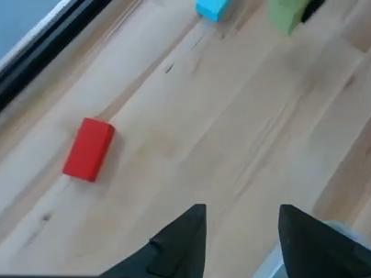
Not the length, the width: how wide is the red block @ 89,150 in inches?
1.2 inches or so.
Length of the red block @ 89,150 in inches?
close to 2.4 inches
